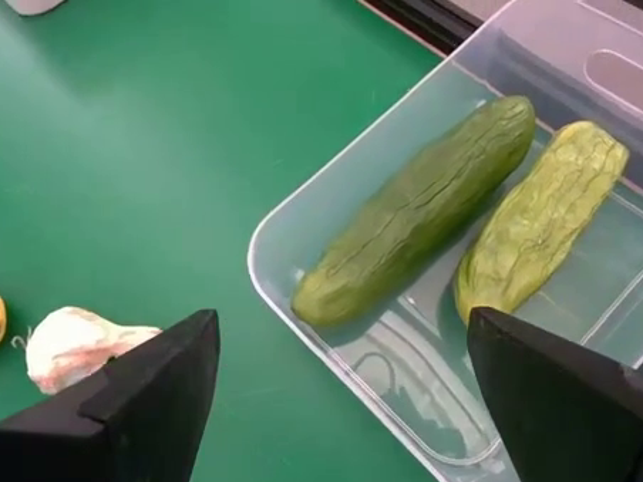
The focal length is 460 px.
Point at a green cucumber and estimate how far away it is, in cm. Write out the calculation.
Pixel: (417, 211)
Endpoints: (386, 182), (446, 240)
Size in the image = sqrt((446 - 386)**2 + (240 - 182)**2) = 83 px
Physical size ~ 4.1 cm
Depth = focal length * physical size / size in the image = 460 * 4.1 / 83 = 22.7 cm
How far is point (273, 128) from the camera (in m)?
0.302
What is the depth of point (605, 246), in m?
0.245
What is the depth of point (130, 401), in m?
0.066
